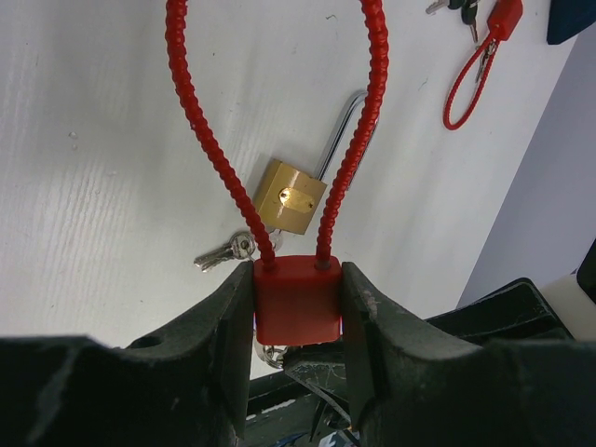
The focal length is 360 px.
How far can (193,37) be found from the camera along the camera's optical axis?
19.1cm

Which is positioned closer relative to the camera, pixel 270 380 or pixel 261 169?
pixel 261 169

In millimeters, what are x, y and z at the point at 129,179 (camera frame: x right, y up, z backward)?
(-95, 24, -197)

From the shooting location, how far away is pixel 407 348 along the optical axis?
6.6 centimetres

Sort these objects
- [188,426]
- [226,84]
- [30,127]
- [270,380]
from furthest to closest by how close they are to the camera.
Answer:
[270,380] → [226,84] → [30,127] → [188,426]

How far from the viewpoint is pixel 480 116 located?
0.45m

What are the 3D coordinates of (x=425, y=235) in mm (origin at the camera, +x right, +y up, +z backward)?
(156, -16, -467)

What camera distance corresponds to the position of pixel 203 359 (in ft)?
0.21

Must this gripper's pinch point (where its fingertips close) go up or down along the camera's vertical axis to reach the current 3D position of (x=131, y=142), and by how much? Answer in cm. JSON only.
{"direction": "up", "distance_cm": 6.2}

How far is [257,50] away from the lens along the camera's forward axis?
218 mm

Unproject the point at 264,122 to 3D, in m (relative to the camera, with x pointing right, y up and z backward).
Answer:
(-0.026, 0.067, -0.241)

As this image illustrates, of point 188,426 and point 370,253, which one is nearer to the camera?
point 188,426

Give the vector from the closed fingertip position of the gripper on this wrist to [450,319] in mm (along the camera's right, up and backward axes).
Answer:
(74, -28, -27)

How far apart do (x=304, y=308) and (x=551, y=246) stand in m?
0.65

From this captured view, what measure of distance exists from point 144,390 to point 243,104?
203 mm

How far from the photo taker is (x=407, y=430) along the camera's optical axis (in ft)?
0.20

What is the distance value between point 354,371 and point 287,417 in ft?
1.15

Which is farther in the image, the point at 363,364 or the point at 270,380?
the point at 270,380

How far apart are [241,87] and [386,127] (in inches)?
6.22

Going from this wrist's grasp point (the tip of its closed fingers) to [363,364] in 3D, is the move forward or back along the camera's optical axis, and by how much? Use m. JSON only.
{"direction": "back", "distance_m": 0.061}

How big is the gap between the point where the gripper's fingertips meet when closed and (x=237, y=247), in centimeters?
12.2

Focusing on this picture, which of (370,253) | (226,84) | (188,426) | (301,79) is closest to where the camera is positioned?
(188,426)

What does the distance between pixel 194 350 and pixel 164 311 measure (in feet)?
0.65

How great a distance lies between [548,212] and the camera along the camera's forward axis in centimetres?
62.6

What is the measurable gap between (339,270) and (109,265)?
145 mm

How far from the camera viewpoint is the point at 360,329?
9.0 cm

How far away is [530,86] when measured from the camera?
51.4 centimetres
